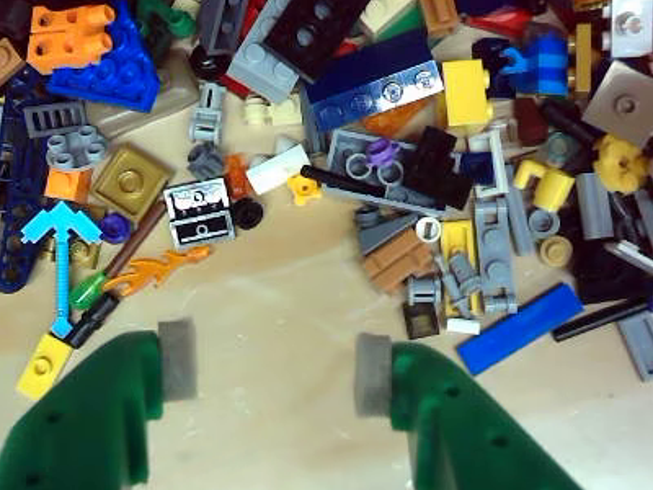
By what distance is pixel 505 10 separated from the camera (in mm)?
154

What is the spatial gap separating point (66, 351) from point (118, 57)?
8.6cm

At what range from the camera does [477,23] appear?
15.8 cm

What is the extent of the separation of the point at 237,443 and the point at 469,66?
0.395 feet

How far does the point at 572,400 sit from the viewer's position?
15.6cm

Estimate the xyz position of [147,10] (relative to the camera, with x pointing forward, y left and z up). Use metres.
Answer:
(0.154, 0.051, 0.067)

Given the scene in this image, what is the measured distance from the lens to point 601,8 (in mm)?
146

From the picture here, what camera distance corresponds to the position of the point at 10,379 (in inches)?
6.40

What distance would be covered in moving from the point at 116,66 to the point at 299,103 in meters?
0.052

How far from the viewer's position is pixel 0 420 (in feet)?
0.531

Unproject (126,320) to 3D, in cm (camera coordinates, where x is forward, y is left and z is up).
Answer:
(16.5, 5.9, -2.3)

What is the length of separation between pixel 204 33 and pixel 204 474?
124mm

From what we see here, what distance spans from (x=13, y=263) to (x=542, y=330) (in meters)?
0.148

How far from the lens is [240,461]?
160 mm

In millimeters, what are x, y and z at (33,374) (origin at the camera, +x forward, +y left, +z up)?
(160, 85, -38)

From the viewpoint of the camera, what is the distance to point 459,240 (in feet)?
0.525

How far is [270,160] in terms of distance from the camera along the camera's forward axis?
160mm

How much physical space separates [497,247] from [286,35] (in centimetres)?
7.8
